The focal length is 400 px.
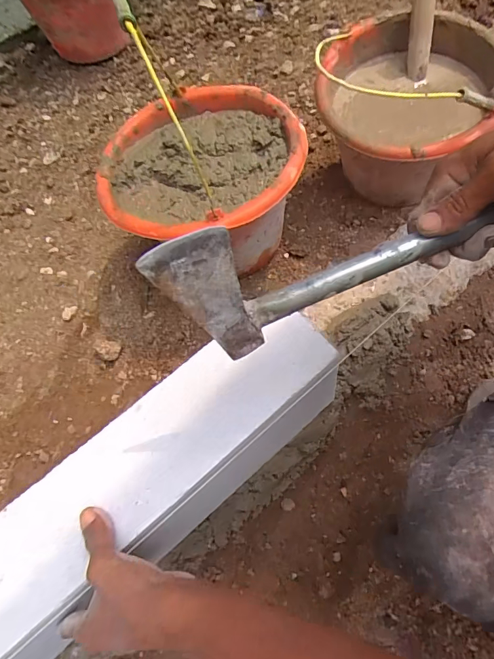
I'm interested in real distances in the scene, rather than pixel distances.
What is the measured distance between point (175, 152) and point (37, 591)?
53.2 centimetres

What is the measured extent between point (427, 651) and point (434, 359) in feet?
1.167

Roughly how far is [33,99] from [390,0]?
2.868 feet

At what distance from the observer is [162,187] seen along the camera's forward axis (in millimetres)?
580

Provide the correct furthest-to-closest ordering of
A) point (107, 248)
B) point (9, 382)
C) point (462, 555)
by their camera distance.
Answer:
point (107, 248) > point (9, 382) > point (462, 555)

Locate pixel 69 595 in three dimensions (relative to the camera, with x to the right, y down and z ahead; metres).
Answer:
(-0.139, 0.212, 0.338)

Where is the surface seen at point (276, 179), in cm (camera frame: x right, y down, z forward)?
(4.1, -19.9, 53.3)

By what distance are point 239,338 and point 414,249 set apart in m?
0.135

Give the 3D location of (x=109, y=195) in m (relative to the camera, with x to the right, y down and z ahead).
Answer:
(-0.181, -0.179, 0.560)

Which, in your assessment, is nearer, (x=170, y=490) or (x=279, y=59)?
(x=170, y=490)

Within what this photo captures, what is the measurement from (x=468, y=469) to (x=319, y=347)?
0.583ft

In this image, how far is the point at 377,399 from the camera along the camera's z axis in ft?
1.813

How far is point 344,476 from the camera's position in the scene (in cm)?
53.6

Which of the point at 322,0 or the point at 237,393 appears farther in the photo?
the point at 322,0

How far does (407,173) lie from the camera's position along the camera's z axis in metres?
0.589

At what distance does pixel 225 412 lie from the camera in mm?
380

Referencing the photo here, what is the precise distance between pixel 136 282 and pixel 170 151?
0.235 metres

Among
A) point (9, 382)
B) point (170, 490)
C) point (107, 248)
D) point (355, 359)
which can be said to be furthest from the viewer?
point (107, 248)

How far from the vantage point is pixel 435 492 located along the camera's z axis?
0.800 ft

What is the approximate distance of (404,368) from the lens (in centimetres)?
56.9

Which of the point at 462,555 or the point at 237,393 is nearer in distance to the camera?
the point at 462,555

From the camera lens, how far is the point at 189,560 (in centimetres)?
50.4

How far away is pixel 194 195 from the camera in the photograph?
0.563m
